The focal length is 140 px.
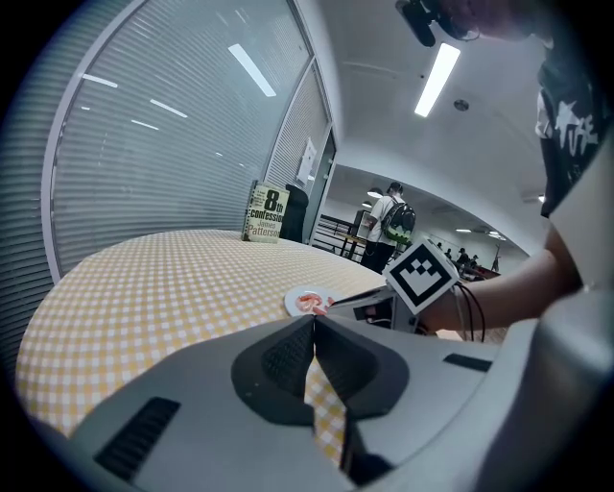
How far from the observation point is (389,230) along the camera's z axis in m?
1.56

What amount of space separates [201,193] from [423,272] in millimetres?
830

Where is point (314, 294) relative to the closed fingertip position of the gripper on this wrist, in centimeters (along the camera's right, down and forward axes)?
(0.6, 5.9, 21.2)

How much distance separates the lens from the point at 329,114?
1587mm

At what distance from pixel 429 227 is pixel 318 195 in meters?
3.47

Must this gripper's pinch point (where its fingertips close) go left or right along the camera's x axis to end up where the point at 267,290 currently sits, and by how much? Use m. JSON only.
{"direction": "left", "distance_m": 0.097}

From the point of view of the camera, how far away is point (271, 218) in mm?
625

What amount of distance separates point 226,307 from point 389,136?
3598 millimetres

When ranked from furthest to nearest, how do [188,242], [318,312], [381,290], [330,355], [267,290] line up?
[188,242] → [267,290] → [318,312] → [381,290] → [330,355]

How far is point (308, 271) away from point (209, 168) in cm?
66.5

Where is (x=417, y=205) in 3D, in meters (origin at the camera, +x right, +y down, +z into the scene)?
(3.154, -1.162, 3.526)

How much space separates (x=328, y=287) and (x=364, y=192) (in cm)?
389.2

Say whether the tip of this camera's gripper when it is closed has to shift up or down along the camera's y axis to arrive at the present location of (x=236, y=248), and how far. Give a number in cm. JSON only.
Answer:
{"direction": "up", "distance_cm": 4.3}

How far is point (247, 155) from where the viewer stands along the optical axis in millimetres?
754

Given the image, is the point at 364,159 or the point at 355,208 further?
the point at 355,208

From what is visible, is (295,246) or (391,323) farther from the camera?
(295,246)

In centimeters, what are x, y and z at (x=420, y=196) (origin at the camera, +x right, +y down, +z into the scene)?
(302.7, -132.0, 323.2)

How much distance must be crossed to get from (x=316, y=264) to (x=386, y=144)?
3.19m

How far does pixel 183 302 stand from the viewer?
184 mm

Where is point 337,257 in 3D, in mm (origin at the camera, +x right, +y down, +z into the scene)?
(154, 62, 761)

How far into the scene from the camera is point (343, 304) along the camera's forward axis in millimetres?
213

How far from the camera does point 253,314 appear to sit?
220 millimetres

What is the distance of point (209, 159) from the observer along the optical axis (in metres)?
0.55

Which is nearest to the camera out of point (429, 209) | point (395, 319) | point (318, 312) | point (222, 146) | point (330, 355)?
point (330, 355)

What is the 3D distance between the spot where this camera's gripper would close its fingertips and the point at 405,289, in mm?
106

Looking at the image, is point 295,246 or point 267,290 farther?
point 295,246

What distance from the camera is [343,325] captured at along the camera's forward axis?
90 millimetres
